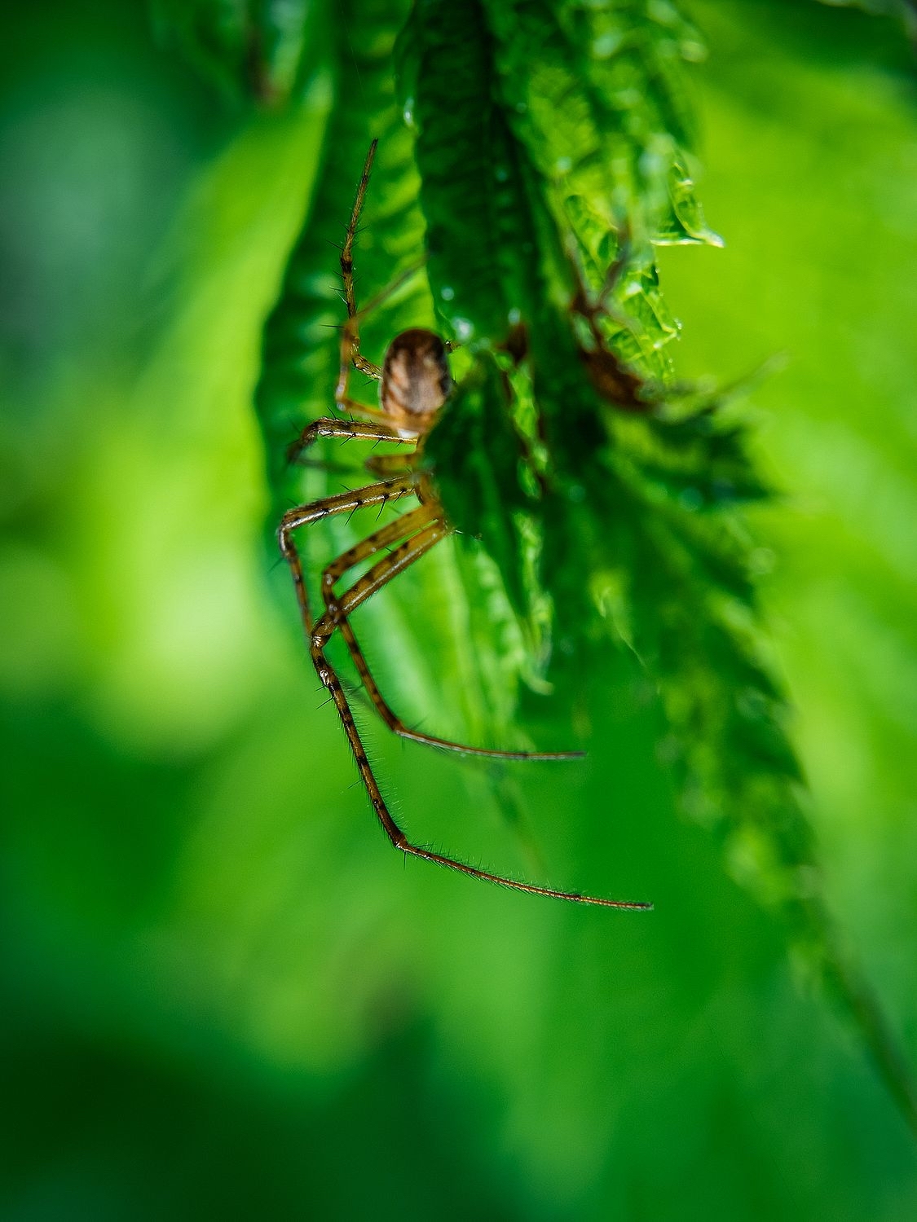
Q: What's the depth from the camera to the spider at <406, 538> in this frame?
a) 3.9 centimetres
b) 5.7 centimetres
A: b
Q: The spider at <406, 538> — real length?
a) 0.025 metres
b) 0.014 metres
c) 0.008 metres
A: a
